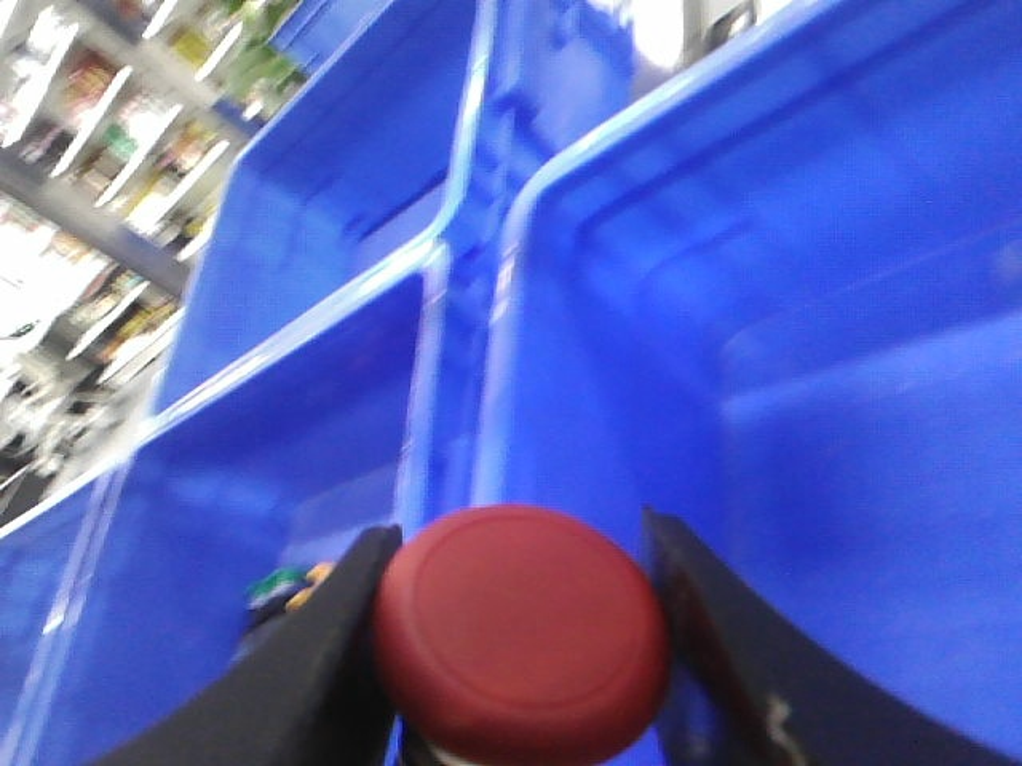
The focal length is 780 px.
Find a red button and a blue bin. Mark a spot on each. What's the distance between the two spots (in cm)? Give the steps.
Red button: pixel (522, 634), depth ~ 9.2 cm
Blue bin: pixel (757, 315), depth ~ 42.4 cm
Difference across the image ~ 14.2 cm
Depth difference = 42.4 - 9.2 = 33.2 cm
Straight-line distance = sqrt(difference across the image**2 + depth difference**2) = sqrt(14.2**2 + 33.2**2) = 36.1 cm
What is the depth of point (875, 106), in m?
0.301
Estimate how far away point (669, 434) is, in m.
0.382
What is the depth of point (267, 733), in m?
0.067
